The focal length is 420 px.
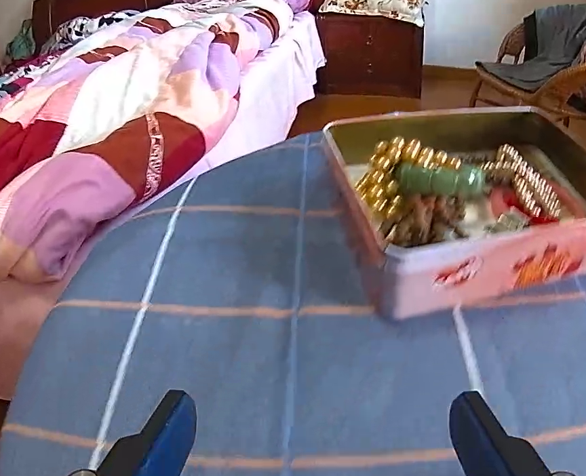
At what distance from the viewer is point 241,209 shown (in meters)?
0.301

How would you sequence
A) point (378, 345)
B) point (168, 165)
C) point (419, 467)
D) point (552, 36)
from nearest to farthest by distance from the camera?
point (419, 467) < point (378, 345) < point (168, 165) < point (552, 36)

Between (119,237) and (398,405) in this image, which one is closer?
(398,405)

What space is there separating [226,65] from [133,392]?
0.854 m

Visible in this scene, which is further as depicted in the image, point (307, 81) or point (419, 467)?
point (307, 81)

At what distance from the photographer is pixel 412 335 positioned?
210 millimetres

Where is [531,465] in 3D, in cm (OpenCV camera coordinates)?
(5.0, 4.7, 6.7)

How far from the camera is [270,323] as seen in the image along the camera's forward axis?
0.226 metres

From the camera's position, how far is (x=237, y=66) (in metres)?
0.935

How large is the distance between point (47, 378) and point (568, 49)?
156.6 cm

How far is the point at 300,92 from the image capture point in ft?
5.189

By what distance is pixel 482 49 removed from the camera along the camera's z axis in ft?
6.938

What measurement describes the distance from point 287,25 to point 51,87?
1.059m

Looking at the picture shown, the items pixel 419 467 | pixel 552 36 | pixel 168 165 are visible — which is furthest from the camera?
pixel 552 36

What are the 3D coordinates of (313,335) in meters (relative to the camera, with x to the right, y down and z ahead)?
(0.011, 0.052, 0.217)

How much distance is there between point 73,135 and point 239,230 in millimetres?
599

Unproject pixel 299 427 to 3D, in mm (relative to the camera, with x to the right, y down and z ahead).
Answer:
(2, 86, 176)

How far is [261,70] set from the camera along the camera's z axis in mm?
1164

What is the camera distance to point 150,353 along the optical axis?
8.31 inches

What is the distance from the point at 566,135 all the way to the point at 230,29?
3.408 feet

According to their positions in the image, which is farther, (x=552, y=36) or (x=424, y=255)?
(x=552, y=36)

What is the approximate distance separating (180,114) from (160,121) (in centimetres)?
4.8

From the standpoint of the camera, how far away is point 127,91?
76.2 centimetres
